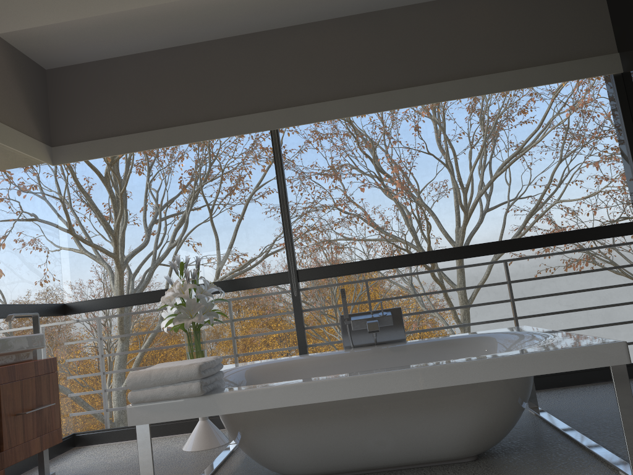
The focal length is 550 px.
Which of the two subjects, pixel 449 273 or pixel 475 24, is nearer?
pixel 475 24

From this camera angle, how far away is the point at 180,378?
7.12 feet

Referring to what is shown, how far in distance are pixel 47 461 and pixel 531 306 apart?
4.48 metres

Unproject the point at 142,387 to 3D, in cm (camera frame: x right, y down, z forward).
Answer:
(-70, 62, 220)

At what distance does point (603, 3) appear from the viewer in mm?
4133

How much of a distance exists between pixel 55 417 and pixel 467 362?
237 centimetres

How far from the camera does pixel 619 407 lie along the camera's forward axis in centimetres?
203

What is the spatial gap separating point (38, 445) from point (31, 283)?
3.52 meters

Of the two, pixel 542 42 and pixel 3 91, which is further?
pixel 542 42

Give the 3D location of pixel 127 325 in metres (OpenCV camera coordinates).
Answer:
(-5.73, 2.82, 16.63)

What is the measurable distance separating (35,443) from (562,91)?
6.17 m

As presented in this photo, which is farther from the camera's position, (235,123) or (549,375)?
(235,123)

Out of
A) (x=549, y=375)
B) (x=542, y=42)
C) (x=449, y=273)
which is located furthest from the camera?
(x=449, y=273)

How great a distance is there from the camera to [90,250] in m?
6.65

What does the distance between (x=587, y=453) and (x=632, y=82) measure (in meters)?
2.78

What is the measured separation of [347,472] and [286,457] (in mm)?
312

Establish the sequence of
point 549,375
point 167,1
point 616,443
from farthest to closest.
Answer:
point 549,375, point 167,1, point 616,443

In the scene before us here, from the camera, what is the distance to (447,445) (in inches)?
94.3

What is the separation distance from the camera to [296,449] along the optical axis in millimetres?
2406

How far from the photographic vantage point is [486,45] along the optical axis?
418 cm

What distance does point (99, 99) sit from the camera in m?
4.42

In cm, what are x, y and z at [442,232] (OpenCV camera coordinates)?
(410, 3, 1777)

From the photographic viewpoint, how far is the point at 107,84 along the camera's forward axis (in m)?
4.43
